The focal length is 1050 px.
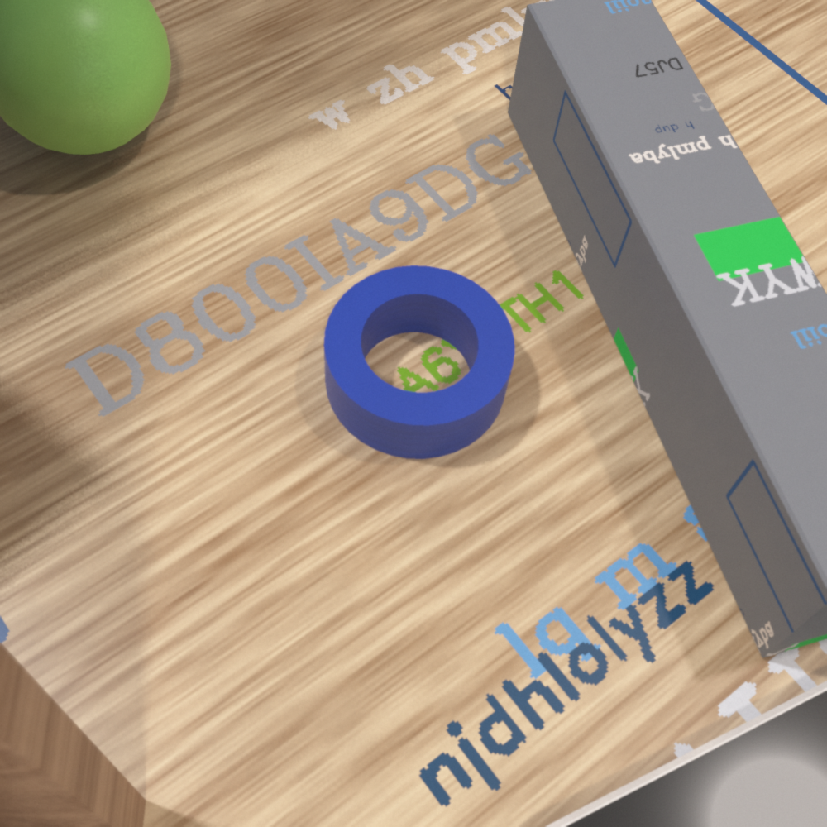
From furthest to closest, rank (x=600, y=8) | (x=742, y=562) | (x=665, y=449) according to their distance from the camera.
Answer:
(x=600, y=8), (x=665, y=449), (x=742, y=562)

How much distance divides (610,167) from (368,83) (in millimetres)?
111

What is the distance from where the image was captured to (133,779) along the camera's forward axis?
0.243 meters

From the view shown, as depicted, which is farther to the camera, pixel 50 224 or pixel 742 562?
pixel 50 224

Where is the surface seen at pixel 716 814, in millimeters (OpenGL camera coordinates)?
(69, -91, -239)

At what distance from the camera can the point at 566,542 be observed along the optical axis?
0.916 ft

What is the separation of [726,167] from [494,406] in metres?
0.091

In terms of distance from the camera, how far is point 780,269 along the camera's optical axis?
27.1cm

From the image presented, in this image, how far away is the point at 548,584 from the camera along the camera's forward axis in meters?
0.273

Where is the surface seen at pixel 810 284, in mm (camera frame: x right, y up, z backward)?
(102, 33, -269)

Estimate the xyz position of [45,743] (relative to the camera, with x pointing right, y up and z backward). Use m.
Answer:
(-0.056, -0.051, -0.161)

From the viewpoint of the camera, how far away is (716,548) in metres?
0.277

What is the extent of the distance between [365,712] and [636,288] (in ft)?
0.437

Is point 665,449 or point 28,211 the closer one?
point 665,449

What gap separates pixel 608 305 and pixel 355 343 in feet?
0.258

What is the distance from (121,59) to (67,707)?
177 mm

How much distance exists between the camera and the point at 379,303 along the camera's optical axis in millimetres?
291

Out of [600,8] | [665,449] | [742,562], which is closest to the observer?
[742,562]

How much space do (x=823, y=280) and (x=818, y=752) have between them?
149 millimetres

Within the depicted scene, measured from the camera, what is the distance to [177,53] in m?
0.361

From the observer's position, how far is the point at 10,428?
28.6 cm

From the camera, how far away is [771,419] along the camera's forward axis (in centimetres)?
24.8
